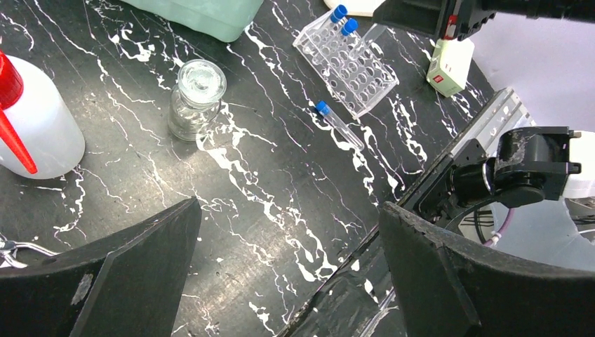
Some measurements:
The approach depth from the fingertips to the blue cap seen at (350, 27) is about 26 centimetres.
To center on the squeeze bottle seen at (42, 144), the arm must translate left.
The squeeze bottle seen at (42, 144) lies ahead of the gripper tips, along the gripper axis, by 6 centimetres.
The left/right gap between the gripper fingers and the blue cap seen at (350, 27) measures 7 centimetres to the right.
